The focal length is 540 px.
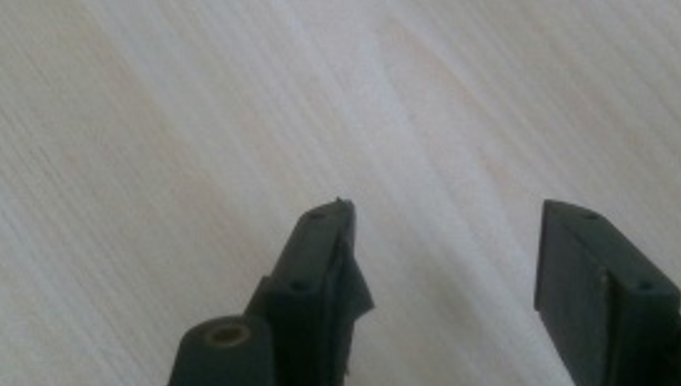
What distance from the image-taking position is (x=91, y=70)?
0.16 metres

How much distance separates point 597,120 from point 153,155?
0.417 ft

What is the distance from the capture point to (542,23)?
15.8 centimetres

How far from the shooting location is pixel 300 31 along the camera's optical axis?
160 mm

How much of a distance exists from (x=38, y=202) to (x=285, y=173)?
66 mm

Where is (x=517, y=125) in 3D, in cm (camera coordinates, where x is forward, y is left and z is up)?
(15.3, -5.2, 2.0)

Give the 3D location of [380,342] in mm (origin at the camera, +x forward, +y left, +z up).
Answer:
(145, -11, -40)

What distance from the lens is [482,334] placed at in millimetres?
145

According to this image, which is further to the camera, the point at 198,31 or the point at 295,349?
the point at 198,31

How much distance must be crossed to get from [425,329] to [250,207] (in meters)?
0.06

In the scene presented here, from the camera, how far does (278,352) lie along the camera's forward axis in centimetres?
7.4

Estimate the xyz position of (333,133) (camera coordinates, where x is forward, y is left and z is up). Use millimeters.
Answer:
(155, 2, 17)

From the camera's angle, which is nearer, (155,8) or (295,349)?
(295,349)

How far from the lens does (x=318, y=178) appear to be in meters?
0.15

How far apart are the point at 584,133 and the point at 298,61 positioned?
86 mm

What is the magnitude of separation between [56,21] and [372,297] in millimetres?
118

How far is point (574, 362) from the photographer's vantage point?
83 millimetres

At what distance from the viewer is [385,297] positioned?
0.15m

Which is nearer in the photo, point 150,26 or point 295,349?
point 295,349

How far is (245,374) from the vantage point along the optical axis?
63mm

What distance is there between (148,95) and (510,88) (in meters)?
0.10
